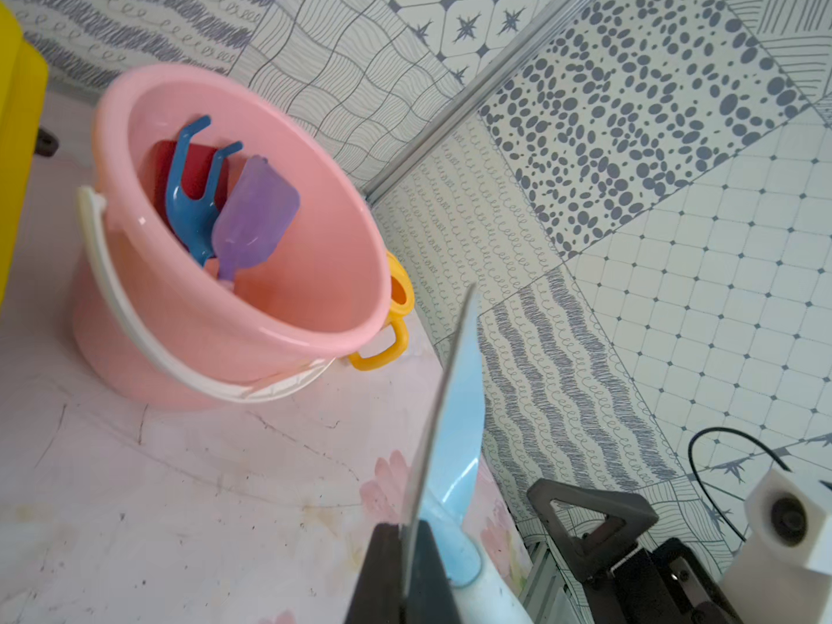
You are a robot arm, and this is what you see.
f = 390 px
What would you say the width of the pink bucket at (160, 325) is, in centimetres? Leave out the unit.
21.4

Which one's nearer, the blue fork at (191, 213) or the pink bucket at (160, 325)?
pink bucket

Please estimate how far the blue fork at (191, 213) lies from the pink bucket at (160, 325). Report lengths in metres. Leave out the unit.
0.120

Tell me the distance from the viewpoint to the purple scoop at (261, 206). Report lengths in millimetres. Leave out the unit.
340

